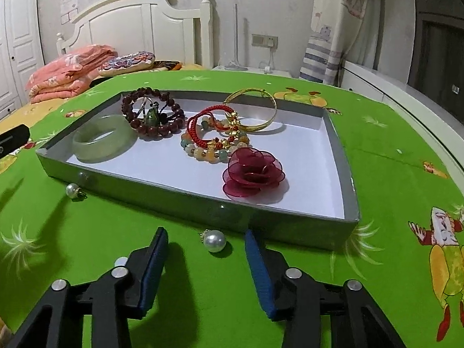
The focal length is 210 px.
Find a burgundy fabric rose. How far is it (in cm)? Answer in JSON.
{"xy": [251, 171], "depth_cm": 14.7}
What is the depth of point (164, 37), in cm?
122.7
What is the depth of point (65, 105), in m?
0.388
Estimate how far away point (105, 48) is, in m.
1.264
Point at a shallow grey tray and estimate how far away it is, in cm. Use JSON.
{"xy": [170, 197], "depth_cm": 12.7}
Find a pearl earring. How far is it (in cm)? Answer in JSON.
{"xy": [215, 242], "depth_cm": 11.8}
